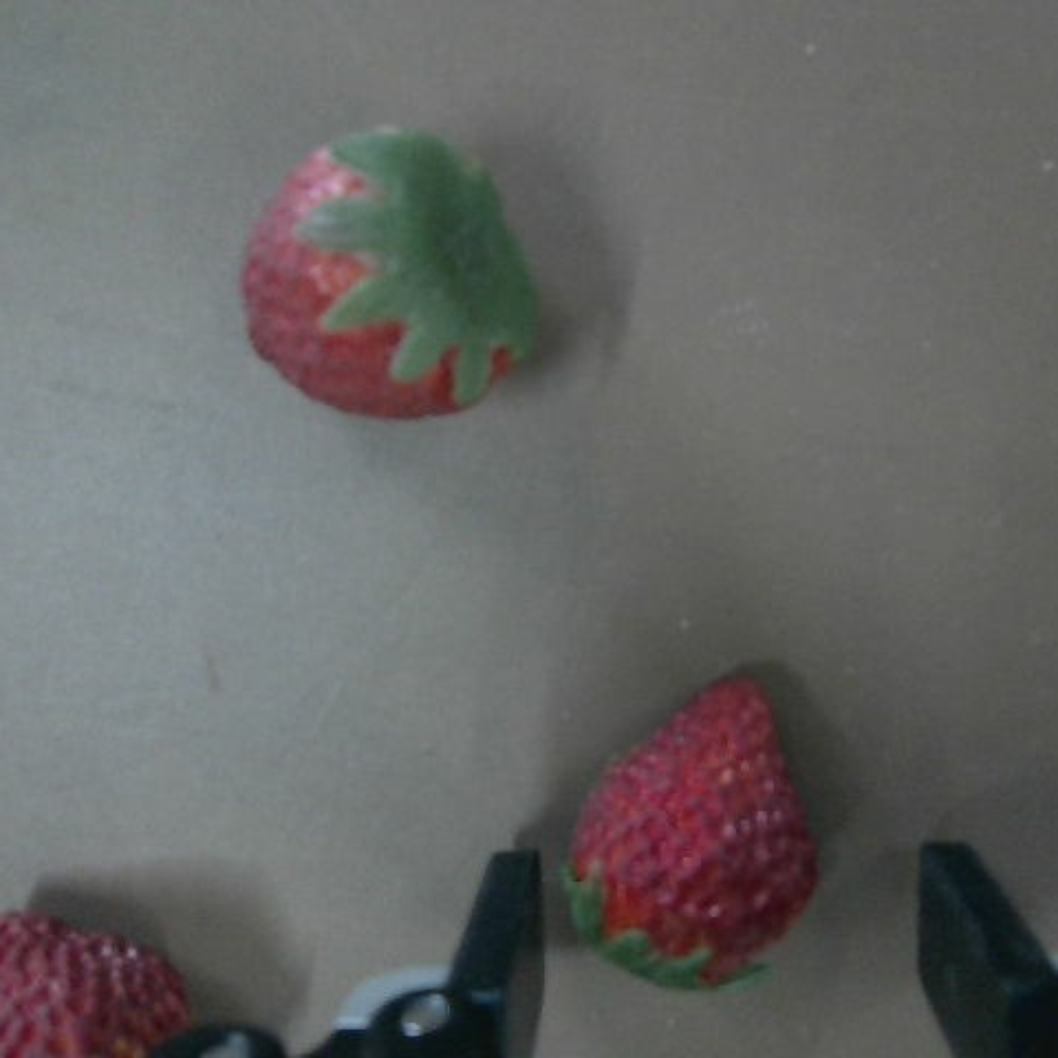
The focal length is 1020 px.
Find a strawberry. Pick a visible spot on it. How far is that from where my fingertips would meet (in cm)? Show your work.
Where the fingertips would meet: at (729, 900), depth ≈ 16.0 cm
Strawberry: at (386, 281), depth ≈ 10.6 cm
Forward = object depth − fingertip depth = 10.6 − 16.0 = -5.4 cm
Right of the fingertips ≈ -4.0 cm
Down from the fingertips ≈ -8.4 cm
Total distance = √(forward² + right² + down²) = √((-5.4)² + (-4.0)² + (-8.4)²) = 10.8 cm
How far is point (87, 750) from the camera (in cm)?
15.0
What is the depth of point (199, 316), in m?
0.135
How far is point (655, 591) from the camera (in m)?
0.143
